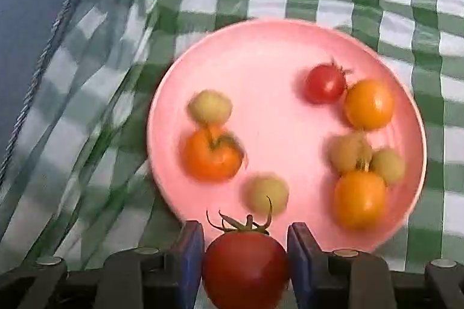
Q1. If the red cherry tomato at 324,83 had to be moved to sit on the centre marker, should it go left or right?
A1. left

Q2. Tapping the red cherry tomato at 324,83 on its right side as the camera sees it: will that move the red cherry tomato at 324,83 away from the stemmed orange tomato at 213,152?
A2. no

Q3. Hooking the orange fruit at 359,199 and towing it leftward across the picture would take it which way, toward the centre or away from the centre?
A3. toward the centre

